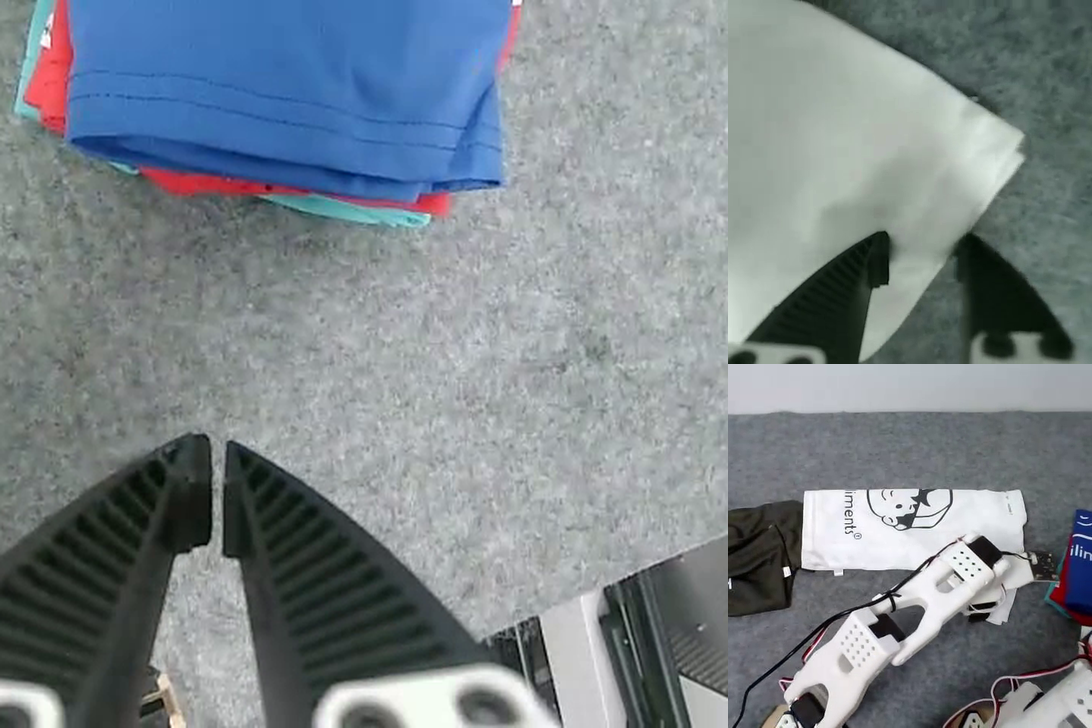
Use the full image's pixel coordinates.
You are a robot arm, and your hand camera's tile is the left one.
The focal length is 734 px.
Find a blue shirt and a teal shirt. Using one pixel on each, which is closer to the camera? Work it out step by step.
Blue shirt: at (279, 44), depth: about 21.0 cm
Teal shirt: at (352, 215), depth: about 27.2 cm
Depths: 21.0 < 27.2
Closer: blue shirt
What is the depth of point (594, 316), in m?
0.318
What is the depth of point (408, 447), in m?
0.294
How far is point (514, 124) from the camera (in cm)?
30.3
